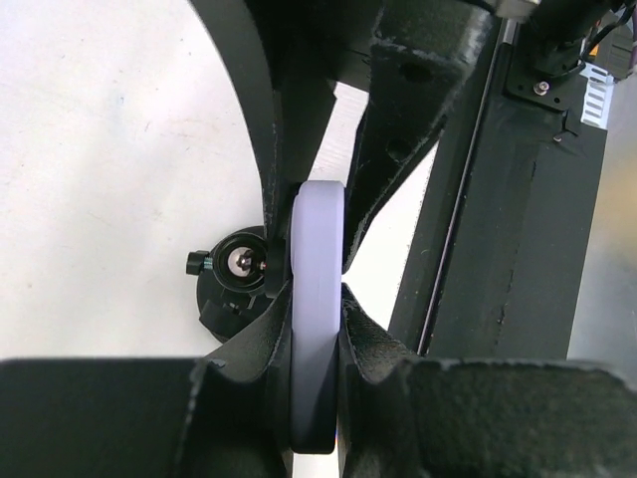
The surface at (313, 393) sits 96 millimetres from the camera.
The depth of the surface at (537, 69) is 401 millimetres.
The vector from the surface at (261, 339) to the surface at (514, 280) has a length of 338 millimetres.
